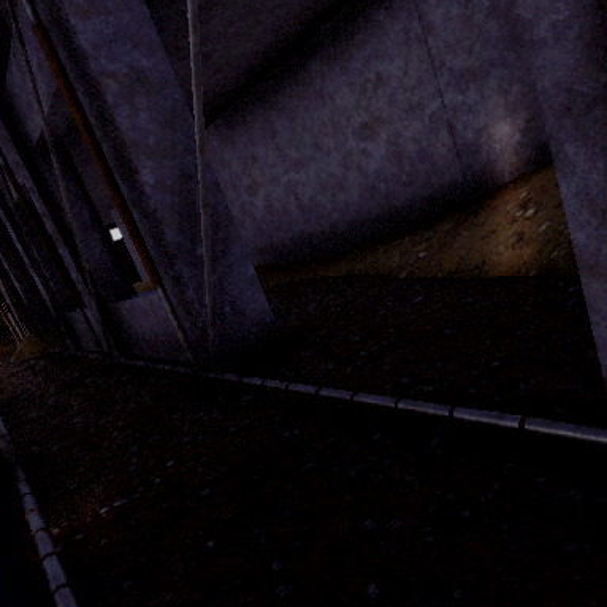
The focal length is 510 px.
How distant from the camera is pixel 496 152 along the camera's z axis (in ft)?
20.4

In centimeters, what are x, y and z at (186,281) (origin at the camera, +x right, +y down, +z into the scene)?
(-96, -17, 448)

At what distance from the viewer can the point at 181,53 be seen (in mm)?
7108

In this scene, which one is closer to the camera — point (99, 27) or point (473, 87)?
point (99, 27)

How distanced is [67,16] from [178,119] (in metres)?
0.97

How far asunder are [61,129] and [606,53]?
6.91m

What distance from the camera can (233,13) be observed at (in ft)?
21.0

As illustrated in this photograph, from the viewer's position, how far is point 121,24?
431 cm

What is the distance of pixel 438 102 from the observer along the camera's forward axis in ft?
21.8

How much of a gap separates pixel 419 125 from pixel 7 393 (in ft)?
25.6

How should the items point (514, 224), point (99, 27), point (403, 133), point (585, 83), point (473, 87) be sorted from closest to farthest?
1. point (585, 83)
2. point (99, 27)
3. point (514, 224)
4. point (473, 87)
5. point (403, 133)

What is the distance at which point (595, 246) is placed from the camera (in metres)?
1.49

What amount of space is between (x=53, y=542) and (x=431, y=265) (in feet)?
14.5

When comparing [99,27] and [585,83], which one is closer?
[585,83]

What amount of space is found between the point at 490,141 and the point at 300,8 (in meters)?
3.01

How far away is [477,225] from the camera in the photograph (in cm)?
556

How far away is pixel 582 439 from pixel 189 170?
150 inches

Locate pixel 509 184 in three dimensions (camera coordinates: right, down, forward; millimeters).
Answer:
(2530, -1434, 6022)

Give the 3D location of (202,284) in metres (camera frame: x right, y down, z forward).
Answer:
(-0.83, -0.14, 4.49)

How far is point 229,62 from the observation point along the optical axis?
8.06 meters

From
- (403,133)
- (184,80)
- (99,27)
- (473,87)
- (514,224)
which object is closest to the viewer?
(99,27)

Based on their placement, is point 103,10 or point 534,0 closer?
point 534,0

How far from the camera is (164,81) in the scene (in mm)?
4444
